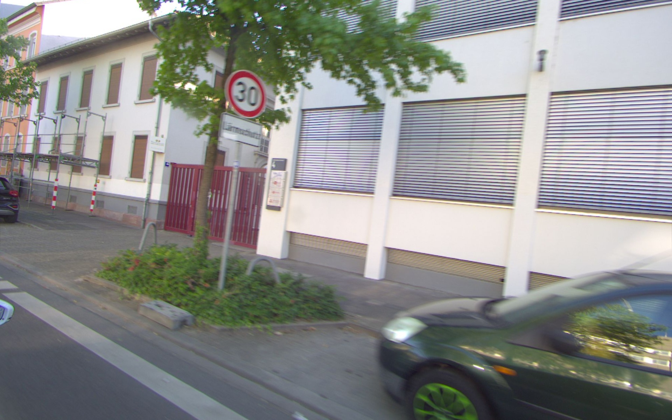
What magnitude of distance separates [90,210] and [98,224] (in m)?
2.53

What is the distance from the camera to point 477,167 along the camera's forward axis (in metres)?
7.64

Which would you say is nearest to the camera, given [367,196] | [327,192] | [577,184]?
[577,184]

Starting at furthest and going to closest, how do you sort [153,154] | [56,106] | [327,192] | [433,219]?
[56,106], [153,154], [327,192], [433,219]

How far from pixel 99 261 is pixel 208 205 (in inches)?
142

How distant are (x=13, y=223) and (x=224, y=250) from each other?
7.07 meters

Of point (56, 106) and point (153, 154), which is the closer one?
point (153, 154)

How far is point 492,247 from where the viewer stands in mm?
7302

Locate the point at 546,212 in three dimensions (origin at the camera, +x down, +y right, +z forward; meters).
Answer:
(-0.13, 4.13, 6.83)

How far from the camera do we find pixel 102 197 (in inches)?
631

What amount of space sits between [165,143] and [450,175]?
11102mm

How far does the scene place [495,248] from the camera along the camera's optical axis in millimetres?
7273

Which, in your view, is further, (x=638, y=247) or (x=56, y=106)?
(x=56, y=106)

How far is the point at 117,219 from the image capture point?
1510 cm

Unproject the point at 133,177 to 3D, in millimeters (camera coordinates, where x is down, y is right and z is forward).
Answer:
(-1736, -8686, 14732)

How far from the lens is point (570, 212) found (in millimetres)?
6572

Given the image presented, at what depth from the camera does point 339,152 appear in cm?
951

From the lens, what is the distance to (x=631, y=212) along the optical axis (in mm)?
6245

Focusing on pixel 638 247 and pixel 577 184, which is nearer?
pixel 638 247

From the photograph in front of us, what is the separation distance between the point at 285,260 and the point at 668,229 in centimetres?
847

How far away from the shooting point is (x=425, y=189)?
27.0ft

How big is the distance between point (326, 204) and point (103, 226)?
9.34m

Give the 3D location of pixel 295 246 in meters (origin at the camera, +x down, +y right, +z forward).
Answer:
(0.78, -1.25, 10.31)
